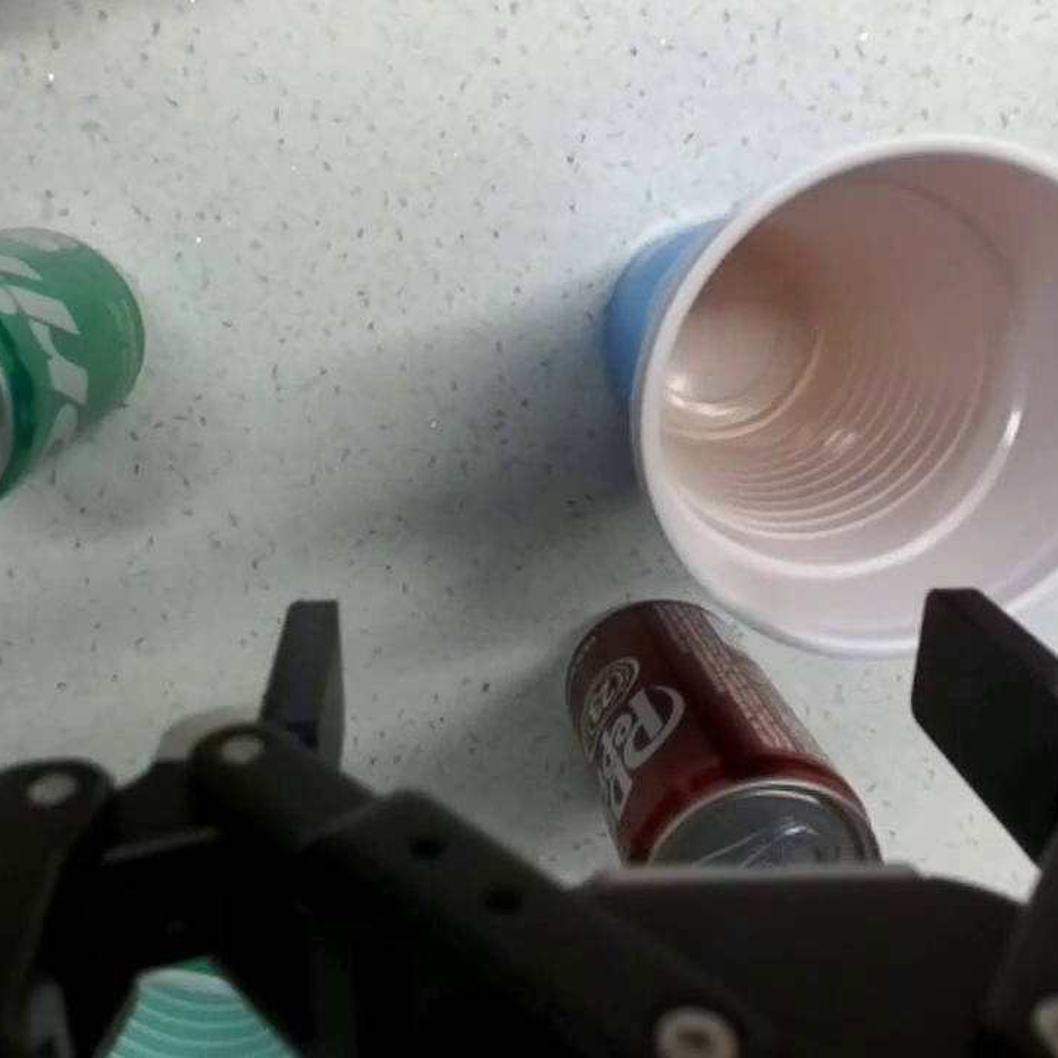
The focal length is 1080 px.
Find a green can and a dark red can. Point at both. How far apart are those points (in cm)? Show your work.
Green can: pixel (59, 331), depth: about 23.0 cm
Dark red can: pixel (691, 706), depth: about 26.5 cm
Offset across the image: about 16.7 cm
Depth offset = 26.5 - 23.0 = 3.5 cm
Distance = sqrt(offset across the image^2 + depth offset^2) = sqrt(16.7^2 + 3.5^2) = 17.1 cm
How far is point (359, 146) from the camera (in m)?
0.29
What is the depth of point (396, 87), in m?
0.29
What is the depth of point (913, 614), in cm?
20.3
